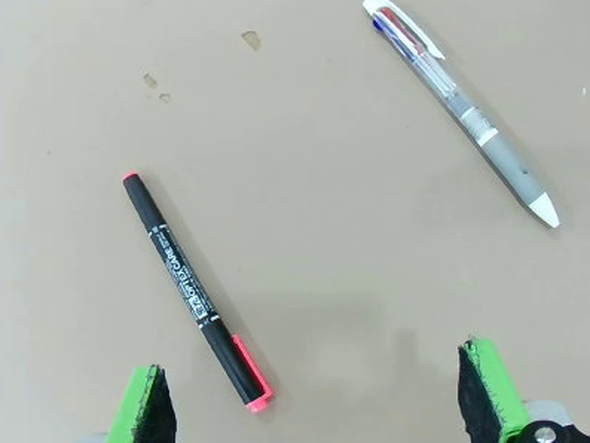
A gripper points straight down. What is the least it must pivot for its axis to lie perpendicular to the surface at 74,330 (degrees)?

0

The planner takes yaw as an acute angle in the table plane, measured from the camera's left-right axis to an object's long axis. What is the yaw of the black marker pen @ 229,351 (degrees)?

57

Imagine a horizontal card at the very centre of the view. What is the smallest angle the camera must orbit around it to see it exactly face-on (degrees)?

11

